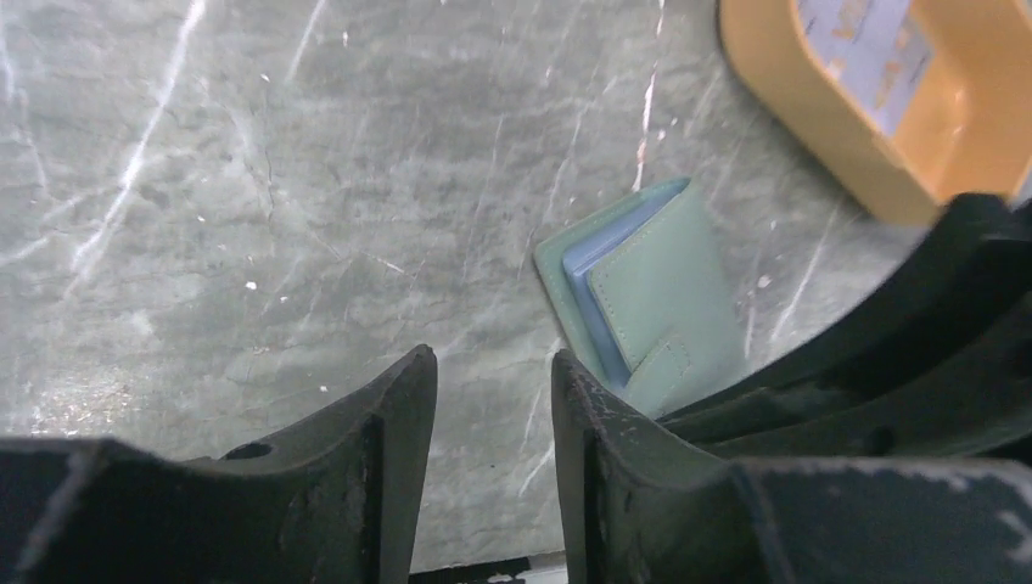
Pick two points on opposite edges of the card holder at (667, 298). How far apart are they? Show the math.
Actual span: about 7.8 cm
Opposite edges: (565, 337), (723, 273)
Apparent span = sqrt((723 - 565)^2 + (337 - 273)^2) = 170 px
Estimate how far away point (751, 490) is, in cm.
3.3
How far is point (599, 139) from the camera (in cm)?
21.9
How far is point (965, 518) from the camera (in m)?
0.032
